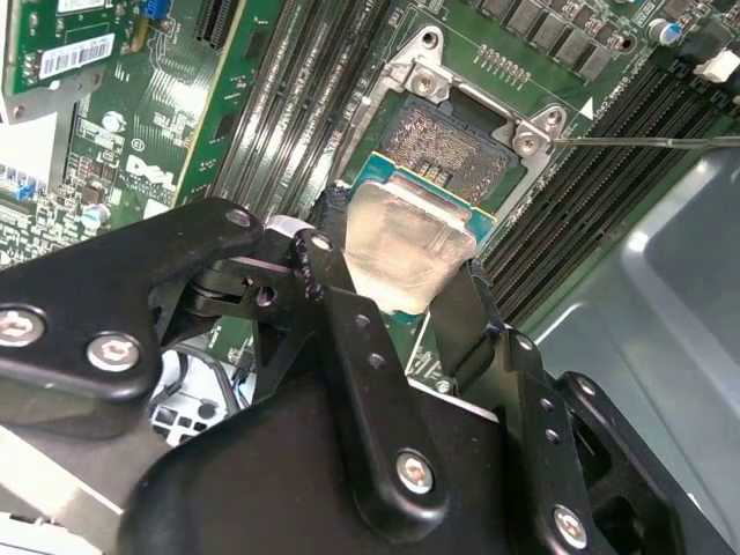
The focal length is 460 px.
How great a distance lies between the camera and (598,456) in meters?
0.100

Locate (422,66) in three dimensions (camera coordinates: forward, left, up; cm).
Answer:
(15.9, -1.9, 7.3)

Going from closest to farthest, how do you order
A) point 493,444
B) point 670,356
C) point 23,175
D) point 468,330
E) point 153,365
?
point 153,365, point 493,444, point 468,330, point 670,356, point 23,175

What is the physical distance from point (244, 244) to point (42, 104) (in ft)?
0.248

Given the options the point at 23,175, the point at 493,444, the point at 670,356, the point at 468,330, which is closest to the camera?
the point at 493,444

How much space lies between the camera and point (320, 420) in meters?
0.071

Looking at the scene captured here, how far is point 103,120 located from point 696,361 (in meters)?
0.232

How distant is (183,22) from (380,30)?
69 millimetres

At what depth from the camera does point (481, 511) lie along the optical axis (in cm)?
7.0

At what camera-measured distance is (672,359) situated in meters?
0.162

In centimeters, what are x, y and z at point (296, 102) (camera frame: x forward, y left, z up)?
(17.0, 2.6, 6.4)

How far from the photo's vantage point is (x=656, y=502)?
86 millimetres

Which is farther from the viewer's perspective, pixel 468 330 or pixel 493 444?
pixel 468 330

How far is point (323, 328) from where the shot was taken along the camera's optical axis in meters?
0.085

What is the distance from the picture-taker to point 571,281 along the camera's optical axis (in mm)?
215

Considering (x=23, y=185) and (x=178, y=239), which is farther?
(x=23, y=185)

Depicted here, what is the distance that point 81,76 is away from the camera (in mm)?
134

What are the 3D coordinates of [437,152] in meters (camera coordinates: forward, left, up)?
(0.178, -0.027, 0.048)

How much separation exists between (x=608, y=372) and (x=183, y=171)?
0.585 ft

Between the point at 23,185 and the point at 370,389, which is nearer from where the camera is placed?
the point at 370,389

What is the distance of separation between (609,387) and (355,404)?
0.496ft

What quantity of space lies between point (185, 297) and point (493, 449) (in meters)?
0.069

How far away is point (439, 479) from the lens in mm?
63
